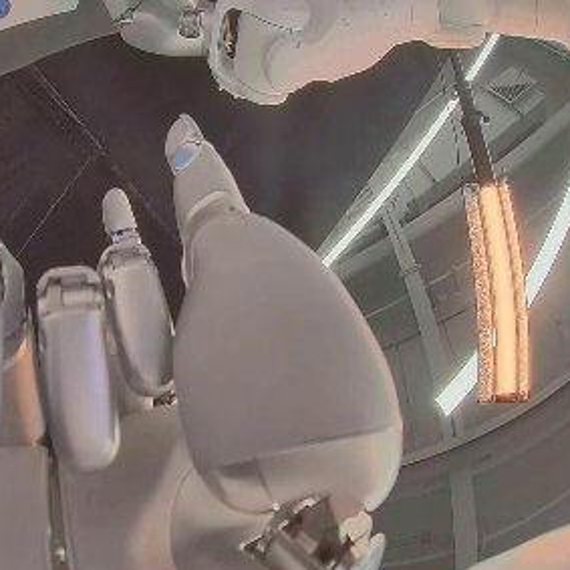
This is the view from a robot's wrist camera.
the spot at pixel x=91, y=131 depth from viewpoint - 27.6 inches
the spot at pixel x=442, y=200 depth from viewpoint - 115.0 inches
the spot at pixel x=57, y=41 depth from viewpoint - 8.7 inches
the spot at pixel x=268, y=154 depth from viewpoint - 43.1 inches
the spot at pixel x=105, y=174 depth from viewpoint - 29.5 inches
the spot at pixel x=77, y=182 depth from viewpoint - 25.4 inches
